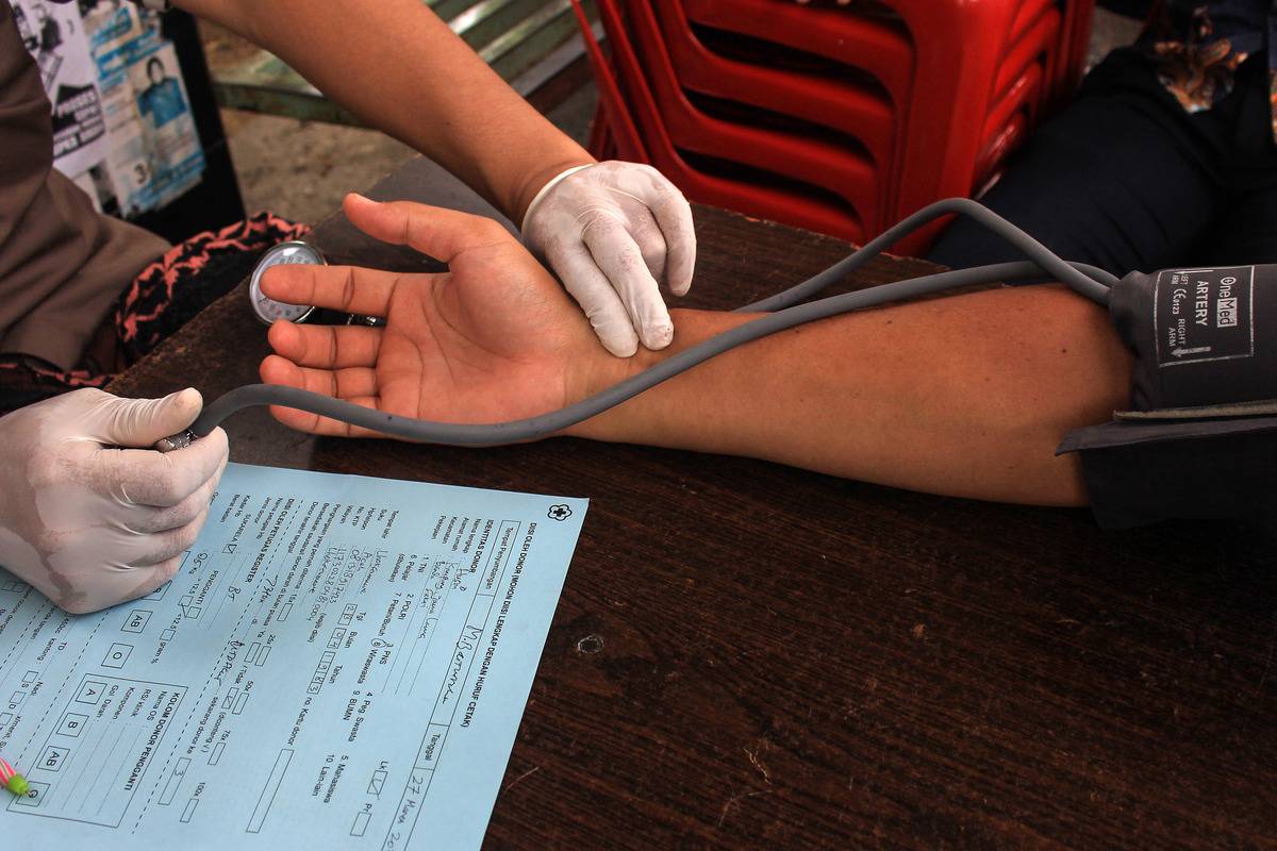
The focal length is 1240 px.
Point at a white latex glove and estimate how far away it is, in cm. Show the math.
Position in the image: (615, 248)
Opposite edges: (577, 166), (662, 347)
Span in pixels = √((662 − 577)² + (347 − 166)²) = 200 px
Physical span ≈ 11.0 cm
Depth = focal length × physical span ÷ span in pixels = 1240 × 11.0 ÷ 200 = 68.2 cm
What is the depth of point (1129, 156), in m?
0.920
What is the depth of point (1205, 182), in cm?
92.9
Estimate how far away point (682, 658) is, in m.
0.553
